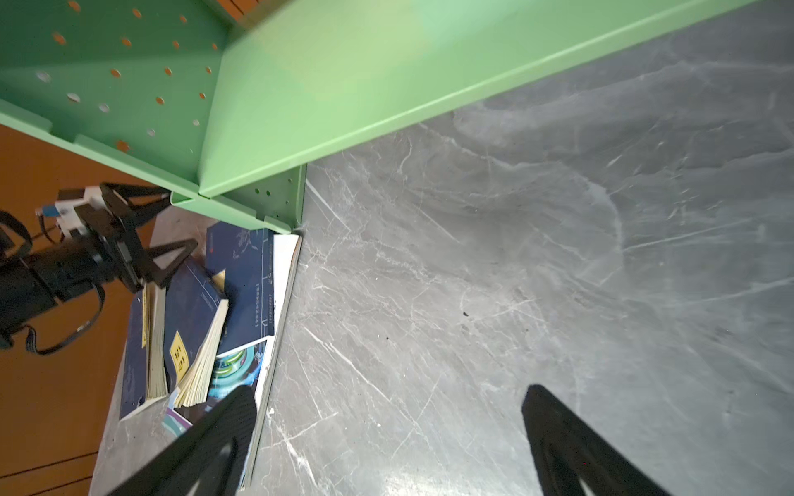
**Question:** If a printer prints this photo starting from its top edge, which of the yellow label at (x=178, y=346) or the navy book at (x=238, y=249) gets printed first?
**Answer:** the navy book

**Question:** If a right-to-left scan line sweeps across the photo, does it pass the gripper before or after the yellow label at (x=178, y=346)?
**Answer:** before

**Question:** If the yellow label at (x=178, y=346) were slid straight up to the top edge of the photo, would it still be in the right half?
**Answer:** no

